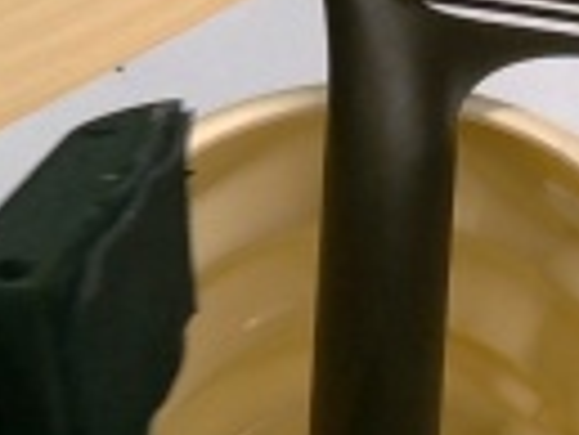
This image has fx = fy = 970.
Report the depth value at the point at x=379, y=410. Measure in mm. 104 mm
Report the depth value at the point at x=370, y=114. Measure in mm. 105 mm
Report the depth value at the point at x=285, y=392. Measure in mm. 189 mm
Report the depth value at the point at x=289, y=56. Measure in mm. 295 mm
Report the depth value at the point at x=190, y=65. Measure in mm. 296 mm
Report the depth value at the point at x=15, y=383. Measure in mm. 75 mm
